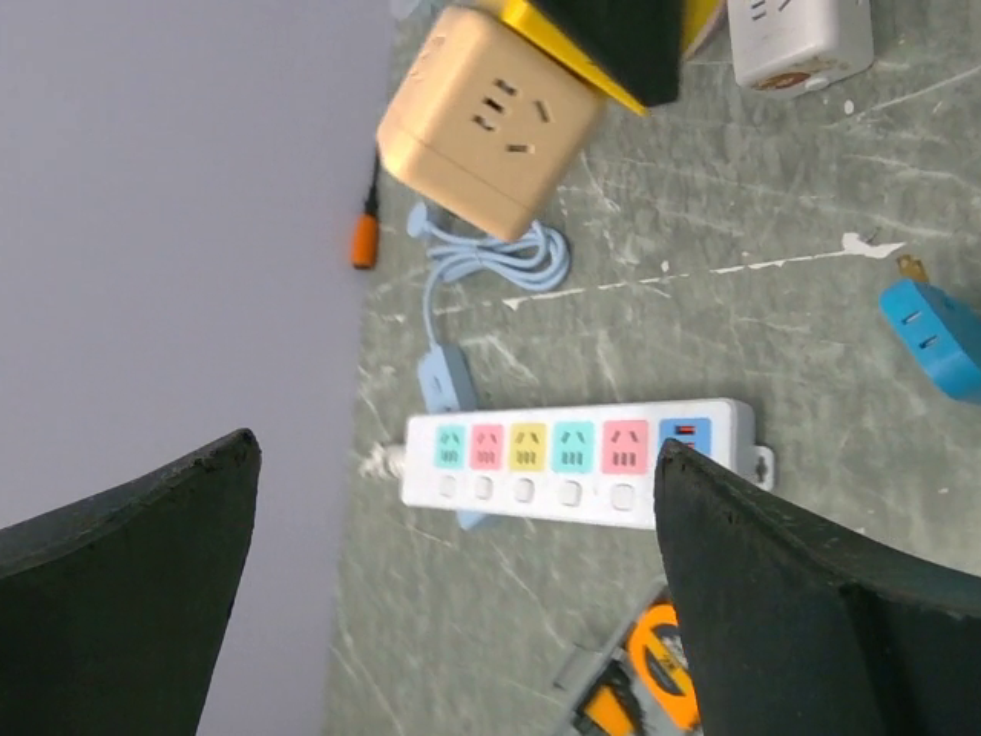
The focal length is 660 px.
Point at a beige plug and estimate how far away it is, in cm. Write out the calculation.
Pixel: (492, 114)
Edge pixels: (408, 74), (563, 173)
Span in pixels = √((563 - 408)² + (173 - 74)²) = 184 px
Actual span ≈ 6.0 cm
Depth = focal length × actual span / span in pixels = 660 × 6.0 / 184 = 21.5 cm
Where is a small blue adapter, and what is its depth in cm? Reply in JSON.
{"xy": [966, 361], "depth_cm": 25.9}
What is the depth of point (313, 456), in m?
0.778
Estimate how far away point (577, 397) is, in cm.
51.3
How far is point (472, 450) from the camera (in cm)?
52.0
